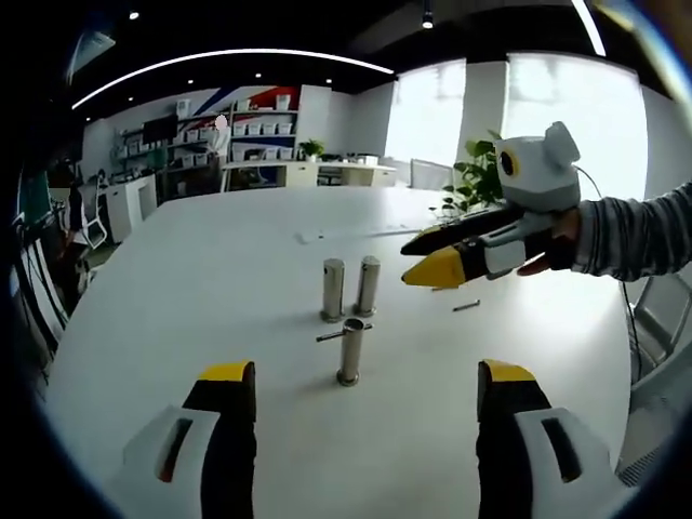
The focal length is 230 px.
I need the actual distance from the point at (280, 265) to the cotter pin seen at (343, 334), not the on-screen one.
~216 millimetres
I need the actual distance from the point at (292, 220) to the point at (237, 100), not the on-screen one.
~5532 millimetres
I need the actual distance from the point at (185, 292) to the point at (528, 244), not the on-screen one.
~375 millimetres
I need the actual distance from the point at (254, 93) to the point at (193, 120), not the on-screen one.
~1573 millimetres
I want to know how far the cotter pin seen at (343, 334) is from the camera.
~146 millimetres
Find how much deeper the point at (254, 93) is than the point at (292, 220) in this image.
~3280 millimetres
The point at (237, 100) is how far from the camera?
~3694 millimetres
